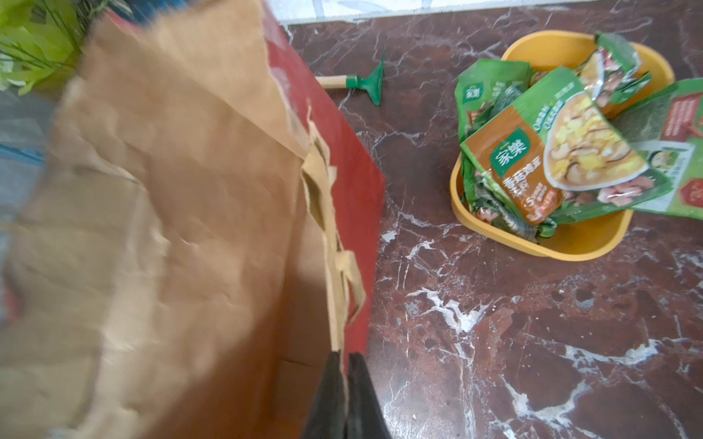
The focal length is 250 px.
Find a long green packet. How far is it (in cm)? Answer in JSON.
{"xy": [484, 81], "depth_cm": 28.2}
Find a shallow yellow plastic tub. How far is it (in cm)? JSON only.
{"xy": [582, 241], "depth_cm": 26.3}
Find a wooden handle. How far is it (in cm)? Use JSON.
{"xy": [330, 79], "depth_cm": 41.4}
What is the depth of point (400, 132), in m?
0.386
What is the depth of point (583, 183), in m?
0.259
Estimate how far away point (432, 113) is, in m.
0.380
